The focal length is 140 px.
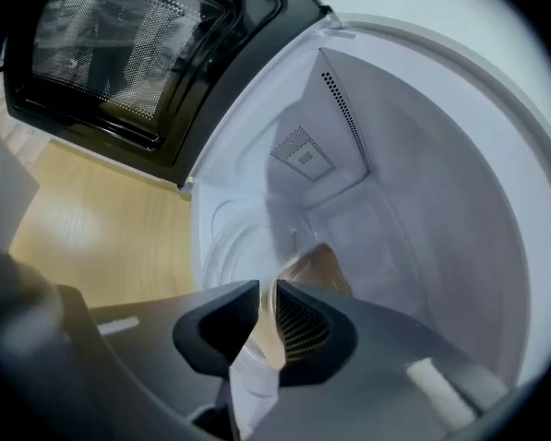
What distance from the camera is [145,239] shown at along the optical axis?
4.71 inches

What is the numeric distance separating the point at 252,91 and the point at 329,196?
0.907 feet

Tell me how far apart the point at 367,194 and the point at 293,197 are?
0.560ft

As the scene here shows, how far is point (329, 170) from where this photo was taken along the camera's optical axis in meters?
0.25

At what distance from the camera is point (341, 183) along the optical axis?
283 millimetres

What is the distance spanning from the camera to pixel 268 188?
0.23m

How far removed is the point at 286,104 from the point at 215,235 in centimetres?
15.1

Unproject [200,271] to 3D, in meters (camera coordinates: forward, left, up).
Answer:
(0.126, 0.075, -0.053)

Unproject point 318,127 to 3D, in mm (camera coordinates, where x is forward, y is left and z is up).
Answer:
(150, -55, 115)

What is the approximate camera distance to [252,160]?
0.17 m

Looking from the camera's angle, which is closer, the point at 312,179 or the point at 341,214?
the point at 312,179

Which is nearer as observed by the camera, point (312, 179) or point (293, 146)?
point (293, 146)

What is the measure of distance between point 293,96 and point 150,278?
22.3 centimetres

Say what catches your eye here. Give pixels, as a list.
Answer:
- dark door window [131, 56]
- clear container [320, 263]

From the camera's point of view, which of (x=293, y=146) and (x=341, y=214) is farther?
(x=341, y=214)

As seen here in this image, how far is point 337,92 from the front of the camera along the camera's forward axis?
0.10m

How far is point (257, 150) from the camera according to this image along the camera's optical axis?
16.1cm

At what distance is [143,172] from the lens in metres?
0.13
